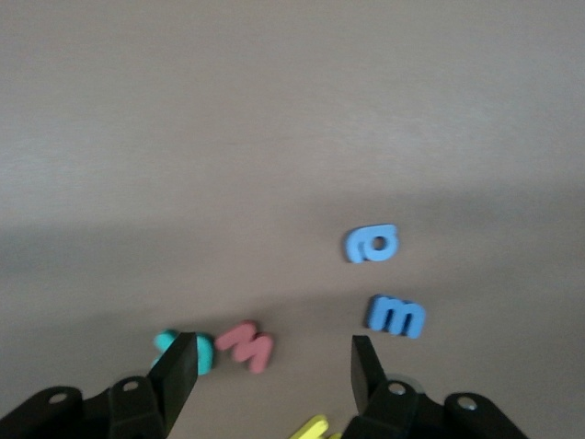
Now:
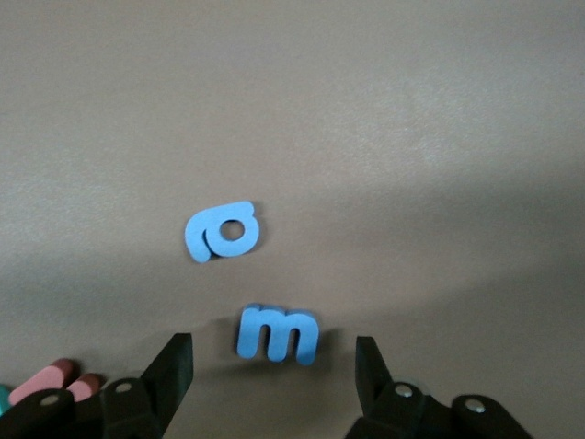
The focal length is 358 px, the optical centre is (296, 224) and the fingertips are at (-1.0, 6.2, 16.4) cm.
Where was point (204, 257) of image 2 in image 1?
[358, 259]
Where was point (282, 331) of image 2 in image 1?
[401, 314]
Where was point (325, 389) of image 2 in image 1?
[423, 355]
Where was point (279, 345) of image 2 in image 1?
[397, 323]
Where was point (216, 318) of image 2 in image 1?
[358, 301]
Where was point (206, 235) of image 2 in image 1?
[361, 245]
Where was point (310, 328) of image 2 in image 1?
[420, 314]
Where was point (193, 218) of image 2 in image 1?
[354, 232]
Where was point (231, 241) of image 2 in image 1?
[377, 251]
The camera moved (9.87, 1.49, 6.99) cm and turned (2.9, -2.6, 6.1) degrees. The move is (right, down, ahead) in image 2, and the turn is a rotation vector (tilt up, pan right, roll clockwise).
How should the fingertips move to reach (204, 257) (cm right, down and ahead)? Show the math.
Match in image 1: (358, 259)
Lens distortion: small
Without the rotation = (358, 259) rotated by (-2.9, 2.6, -6.1) degrees = (380, 270)
Shift in x = 380 - 204 = 176 px
Pixels from centre = 380 - 296 = 84 px
Depth = (focal length · move right - pixels from centre · move ahead) / shift = (358 · 9.87 - 84 · 6.99) / 176 = (3533.46 - 587.16) / 176 = 2946.3 / 176 = 16.7 cm
Right of the camera = (x - centre x) · depth / focal length = (204 - 296) · 16.7 / 358 = -4.3 cm
Down from the camera = (y - centre y) · depth / focal length = (257 - 224) · 16.7 / 358 = 1.5 cm
From the fingertips = (right, down, depth) - fingertips = (-4.3, 1.5, 16.7) - (-1.0, 6.2, 16.4) = (-3.3, -4.7, 0.3) cm
Between the fingers? no
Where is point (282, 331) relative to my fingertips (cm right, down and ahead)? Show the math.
Match in image 1: (401, 314)
Lens distortion: small
Without the rotation = (401, 314) rotated by (-2.9, 2.6, -6.1) degrees = (431, 322)
Shift in x = 431 - 282 = 149 px
Pixels from centre = 431 - 296 = 135 px
Depth = (focal length · move right - pixels from centre · move ahead) / shift = (358 · 9.87 - 135 · 6.99) / 149 = (3533.46 - 943.65) / 149 = 2589.81 / 149 = 17.4 cm
Right of the camera = (x - centre x) · depth / focal length = (282 - 296) · 17.4 / 358 = -0.7 cm
Down from the camera = (y - centre y) · depth / focal length = (331 - 224) · 17.4 / 358 = 5.2 cm
From the fingertips = (right, down, depth) - fingertips = (-0.7, 5.2, 17.4) - (-1.0, 6.2, 16.4) = (0.3, -1.0, 1.0) cm
Between the fingers? maybe
